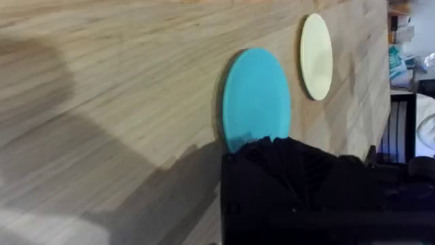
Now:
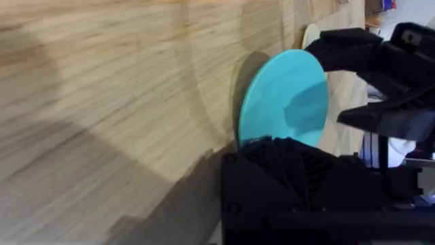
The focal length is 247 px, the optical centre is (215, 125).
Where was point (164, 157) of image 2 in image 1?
[146, 137]
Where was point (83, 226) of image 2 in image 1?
[70, 190]
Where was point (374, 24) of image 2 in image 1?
[402, 12]
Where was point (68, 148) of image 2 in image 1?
[55, 125]
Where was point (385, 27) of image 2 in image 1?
[415, 15]
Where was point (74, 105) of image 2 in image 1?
[60, 88]
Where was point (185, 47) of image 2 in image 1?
[167, 39]
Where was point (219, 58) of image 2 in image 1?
[204, 49]
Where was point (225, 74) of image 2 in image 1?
[211, 64]
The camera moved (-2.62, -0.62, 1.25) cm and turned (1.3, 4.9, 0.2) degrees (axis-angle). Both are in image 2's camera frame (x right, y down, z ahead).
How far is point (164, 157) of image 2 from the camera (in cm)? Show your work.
In image 1: (146, 137)
Lens distortion: small
Corrected for the turn = (146, 137) rotated by (-1.3, -4.9, -0.2) degrees = (123, 143)
Shift in x = 123 - 164 = -41 px
Pixels from centre = 123 - 215 = -92 px
Depth = (focal length * move right - pixels from centre * move ahead) / shift = (247 * (-2.62) - (-92) * 1.25) / (-41) = (-647.14 - (-115)) / (-41) = -532.14 / (-41) = 13.0 cm
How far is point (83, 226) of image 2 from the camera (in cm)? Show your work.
In image 1: (70, 190)
Lens distortion: small
Corrected for the turn = (70, 190) rotated by (-1.3, -4.9, -0.2) degrees = (39, 201)
Shift in x = 39 - 83 = -44 px
Pixels from centre = 39 - 215 = -176 px
Depth = (focal length * move right - pixels from centre * move ahead) / shift = (247 * (-2.62) - (-176) * 1.25) / (-44) = (-647.14 - (-220)) / (-44) = -427.14 / (-44) = 9.7 cm
